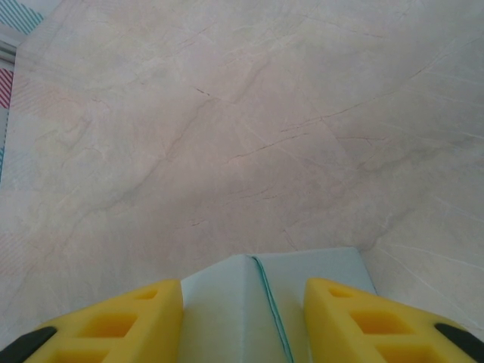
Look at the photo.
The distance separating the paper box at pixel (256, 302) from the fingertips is 0.6cm.
